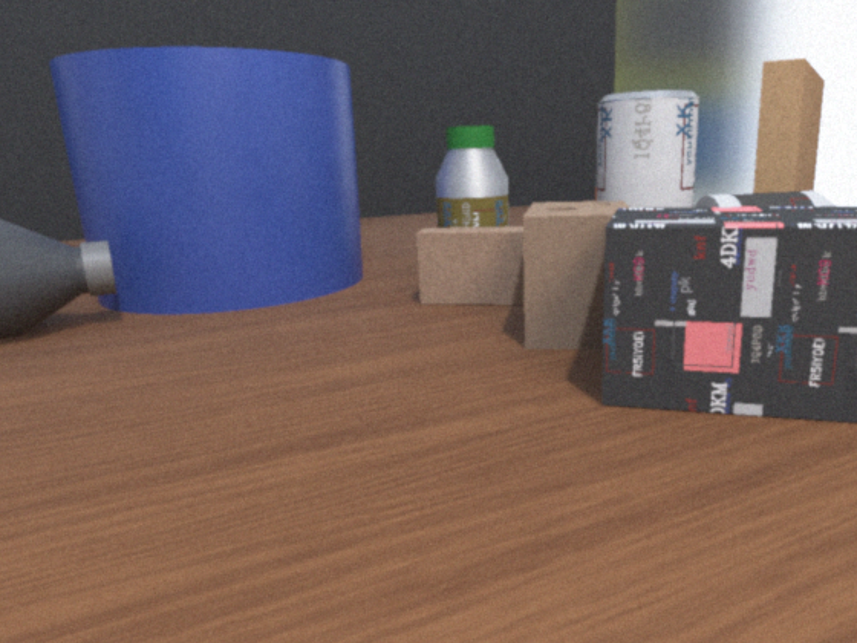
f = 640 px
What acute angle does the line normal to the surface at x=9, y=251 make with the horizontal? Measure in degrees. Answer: 29
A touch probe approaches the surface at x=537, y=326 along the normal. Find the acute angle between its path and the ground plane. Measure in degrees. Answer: 0
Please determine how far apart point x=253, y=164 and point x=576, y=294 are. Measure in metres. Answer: 0.211
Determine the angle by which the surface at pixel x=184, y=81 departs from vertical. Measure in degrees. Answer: 0
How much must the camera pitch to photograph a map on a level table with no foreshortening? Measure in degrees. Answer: 75
